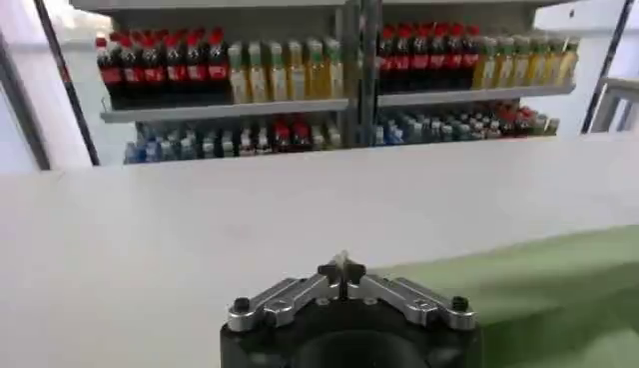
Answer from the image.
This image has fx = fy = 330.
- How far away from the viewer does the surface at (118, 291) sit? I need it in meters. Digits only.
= 0.30
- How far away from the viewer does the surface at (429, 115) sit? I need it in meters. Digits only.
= 1.54
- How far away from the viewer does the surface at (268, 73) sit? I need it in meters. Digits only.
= 1.21
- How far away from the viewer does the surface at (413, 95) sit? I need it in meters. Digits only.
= 1.29
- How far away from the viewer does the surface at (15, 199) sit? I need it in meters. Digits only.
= 0.46
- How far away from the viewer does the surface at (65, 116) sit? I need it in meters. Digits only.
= 1.69
